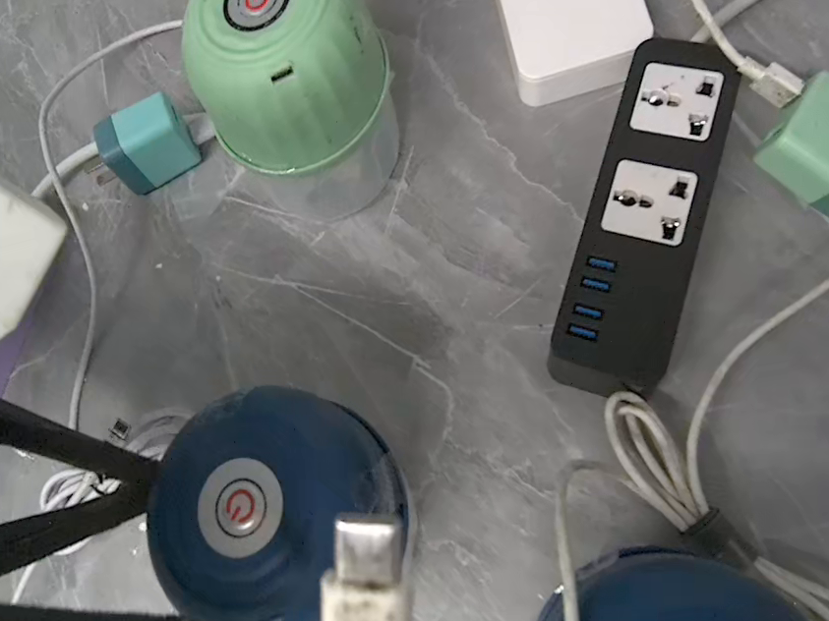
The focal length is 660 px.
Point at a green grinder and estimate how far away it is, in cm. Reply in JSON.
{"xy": [287, 59], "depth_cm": 26.2}
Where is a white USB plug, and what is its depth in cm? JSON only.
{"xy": [363, 595], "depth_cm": 7.7}
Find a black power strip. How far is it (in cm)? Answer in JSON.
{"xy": [645, 216], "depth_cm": 29.1}
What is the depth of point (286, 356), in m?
0.351
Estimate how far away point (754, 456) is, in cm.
28.5
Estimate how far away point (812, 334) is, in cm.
29.1
